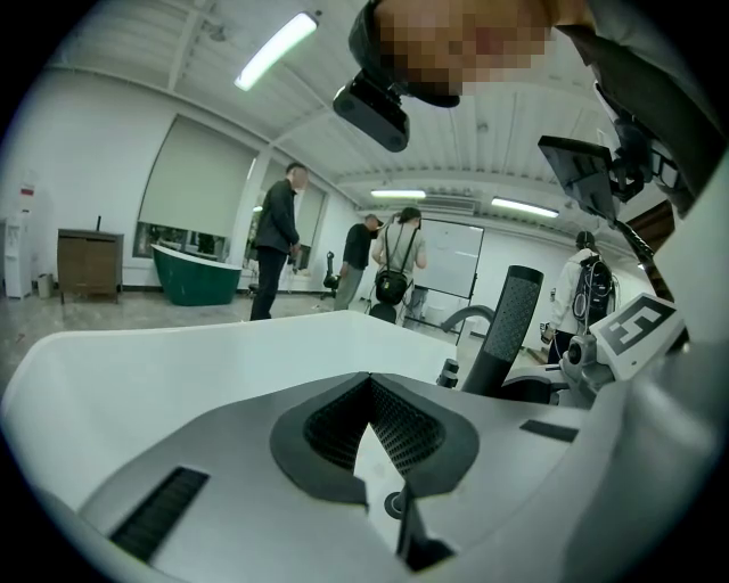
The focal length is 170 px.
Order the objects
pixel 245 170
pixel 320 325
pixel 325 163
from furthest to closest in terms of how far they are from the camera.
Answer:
pixel 325 163
pixel 245 170
pixel 320 325

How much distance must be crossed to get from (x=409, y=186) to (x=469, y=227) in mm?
2040

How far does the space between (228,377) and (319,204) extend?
405.2 cm

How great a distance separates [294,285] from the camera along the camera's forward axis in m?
3.62

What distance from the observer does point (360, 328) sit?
3.474ft

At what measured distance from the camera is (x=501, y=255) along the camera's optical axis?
315.5 cm

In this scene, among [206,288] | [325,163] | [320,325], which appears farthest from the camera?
[325,163]

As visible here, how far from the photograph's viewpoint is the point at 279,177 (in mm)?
2637

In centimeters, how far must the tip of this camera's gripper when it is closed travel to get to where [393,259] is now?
136.4

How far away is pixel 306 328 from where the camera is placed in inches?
30.70

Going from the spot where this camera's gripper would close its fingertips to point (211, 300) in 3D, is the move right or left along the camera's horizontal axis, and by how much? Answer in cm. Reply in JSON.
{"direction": "left", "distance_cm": 192.8}

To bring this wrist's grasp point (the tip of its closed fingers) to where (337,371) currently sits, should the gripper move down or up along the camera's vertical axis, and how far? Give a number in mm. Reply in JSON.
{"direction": "down", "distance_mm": 436}

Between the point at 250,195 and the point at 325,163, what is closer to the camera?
the point at 250,195

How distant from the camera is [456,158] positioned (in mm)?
2053

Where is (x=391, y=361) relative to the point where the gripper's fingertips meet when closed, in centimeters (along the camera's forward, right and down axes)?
(83.0, 13.7, 36.5)

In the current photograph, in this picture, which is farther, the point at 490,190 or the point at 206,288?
the point at 490,190

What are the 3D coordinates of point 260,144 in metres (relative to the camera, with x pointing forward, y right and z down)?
(2.085, -1.769, -2.434)

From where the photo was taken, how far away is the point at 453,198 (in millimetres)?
2911

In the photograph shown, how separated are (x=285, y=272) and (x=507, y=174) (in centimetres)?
436.9

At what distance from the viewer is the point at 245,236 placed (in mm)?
2465

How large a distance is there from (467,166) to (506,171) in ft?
2.01

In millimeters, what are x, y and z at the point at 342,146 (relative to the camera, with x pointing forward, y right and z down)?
(2371, -397, -2392)

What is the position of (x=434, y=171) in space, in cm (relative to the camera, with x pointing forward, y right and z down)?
(245.8, 115.6, -199.5)

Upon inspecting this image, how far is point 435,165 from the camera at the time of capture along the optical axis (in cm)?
236.5

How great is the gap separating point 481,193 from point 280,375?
3928 mm

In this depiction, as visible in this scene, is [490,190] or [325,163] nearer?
[490,190]

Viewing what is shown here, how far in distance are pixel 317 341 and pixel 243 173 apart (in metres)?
3.12
